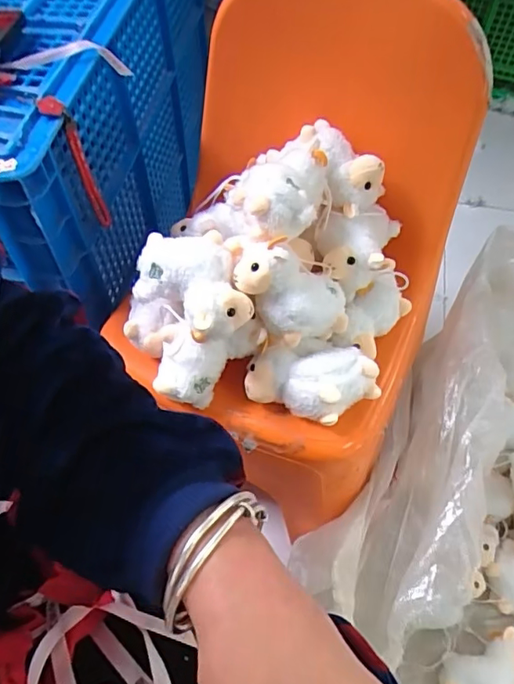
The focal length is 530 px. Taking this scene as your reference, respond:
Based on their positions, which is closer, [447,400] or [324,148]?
[324,148]

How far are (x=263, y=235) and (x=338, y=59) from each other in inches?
15.31

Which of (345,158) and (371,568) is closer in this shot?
(345,158)

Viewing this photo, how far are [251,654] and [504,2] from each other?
1535 mm

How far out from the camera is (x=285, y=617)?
0.710 ft

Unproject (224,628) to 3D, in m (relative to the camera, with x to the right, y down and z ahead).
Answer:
(-0.013, 0.114, 0.210)

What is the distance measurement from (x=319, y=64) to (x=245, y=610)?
741 mm

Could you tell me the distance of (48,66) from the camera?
0.510 m

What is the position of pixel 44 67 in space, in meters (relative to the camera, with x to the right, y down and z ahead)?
(-0.205, -0.264, 0.509)

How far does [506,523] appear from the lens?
2.448 feet

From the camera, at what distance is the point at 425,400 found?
2.282ft

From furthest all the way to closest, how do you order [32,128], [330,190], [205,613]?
1. [330,190]
2. [32,128]
3. [205,613]

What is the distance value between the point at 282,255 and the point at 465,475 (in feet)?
1.058

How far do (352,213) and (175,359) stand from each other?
24.1 centimetres

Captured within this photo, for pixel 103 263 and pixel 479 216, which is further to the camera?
pixel 479 216

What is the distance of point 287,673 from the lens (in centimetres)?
20.2

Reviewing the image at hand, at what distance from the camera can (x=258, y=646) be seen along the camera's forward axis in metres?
0.206

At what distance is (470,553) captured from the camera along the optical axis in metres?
0.571

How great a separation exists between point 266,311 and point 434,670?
1.735ft

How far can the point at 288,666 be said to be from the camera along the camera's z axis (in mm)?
204

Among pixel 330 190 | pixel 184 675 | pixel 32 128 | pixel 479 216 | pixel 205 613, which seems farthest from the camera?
pixel 479 216

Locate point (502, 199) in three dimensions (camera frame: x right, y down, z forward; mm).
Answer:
(621, -360, 1337)

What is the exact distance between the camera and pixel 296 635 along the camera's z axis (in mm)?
213
